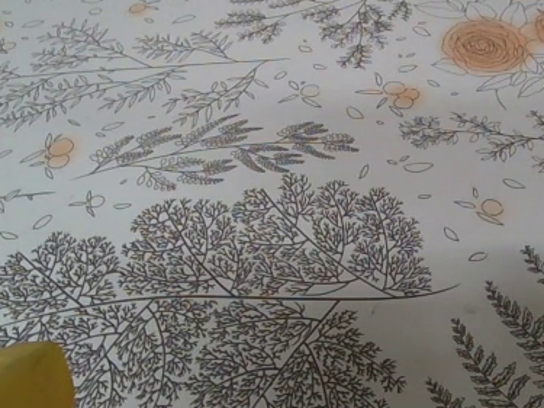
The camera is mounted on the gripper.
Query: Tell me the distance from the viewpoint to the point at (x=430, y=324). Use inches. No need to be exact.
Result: 7 in.
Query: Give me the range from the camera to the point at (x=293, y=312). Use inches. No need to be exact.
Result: 7 in.
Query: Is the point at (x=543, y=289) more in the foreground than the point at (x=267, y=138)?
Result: Yes.
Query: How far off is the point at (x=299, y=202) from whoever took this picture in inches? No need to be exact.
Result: 8 in.
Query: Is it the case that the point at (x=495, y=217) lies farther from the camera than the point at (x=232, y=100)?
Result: No.
